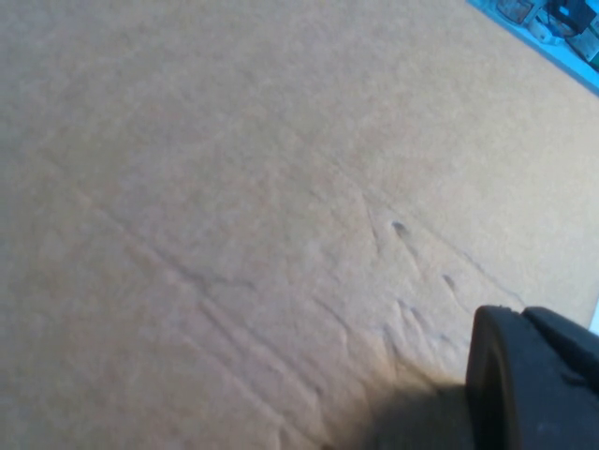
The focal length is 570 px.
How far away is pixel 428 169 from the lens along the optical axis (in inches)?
7.07

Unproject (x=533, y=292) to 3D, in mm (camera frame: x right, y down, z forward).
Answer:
(66, 18, 164)

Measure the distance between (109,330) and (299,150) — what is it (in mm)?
76

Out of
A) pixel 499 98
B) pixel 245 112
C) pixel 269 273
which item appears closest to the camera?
pixel 269 273

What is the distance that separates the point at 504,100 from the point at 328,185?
4.25 inches

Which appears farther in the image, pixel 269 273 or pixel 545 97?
pixel 545 97

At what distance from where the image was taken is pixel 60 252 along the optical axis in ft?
0.378

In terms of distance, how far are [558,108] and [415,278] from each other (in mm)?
137

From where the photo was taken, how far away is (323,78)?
0.187 m

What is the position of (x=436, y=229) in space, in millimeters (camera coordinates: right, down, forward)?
(39, 0, 164)

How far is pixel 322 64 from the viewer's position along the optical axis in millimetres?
192

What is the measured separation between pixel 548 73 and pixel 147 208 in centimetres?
20.6

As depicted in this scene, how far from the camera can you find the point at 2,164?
0.401 ft

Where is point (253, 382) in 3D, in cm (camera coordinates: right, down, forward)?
(-1.0, 3.1, 11.4)

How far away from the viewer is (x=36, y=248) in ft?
0.373

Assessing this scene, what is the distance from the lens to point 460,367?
0.137m

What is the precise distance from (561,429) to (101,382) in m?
0.075

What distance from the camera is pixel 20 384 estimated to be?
9.8 cm

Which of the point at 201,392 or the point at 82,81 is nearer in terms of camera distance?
the point at 201,392

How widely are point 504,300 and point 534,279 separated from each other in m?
0.017

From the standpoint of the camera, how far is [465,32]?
0.251m

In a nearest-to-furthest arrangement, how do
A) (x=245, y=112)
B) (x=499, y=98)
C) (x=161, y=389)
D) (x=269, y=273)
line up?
(x=161, y=389), (x=269, y=273), (x=245, y=112), (x=499, y=98)

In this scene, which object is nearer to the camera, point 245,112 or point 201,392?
point 201,392
